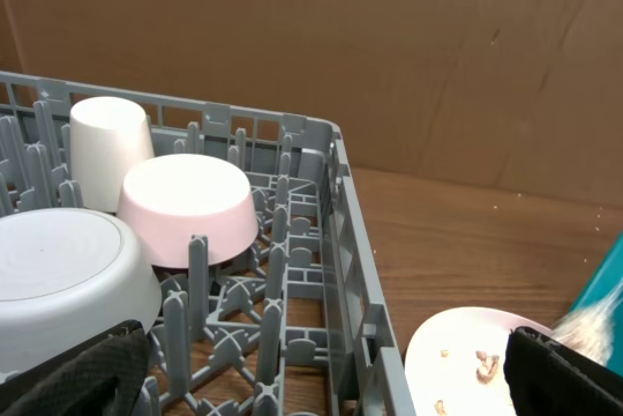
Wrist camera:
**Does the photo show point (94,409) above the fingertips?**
no

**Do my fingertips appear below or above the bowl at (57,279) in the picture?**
below

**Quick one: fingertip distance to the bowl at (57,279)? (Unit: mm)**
176 millimeters

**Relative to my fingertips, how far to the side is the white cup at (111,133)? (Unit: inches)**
left: 6.9 inches

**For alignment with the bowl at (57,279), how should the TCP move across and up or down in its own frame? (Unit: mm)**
left: 143 millimeters and down: 48 millimeters

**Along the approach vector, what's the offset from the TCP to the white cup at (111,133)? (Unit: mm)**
228 millimeters

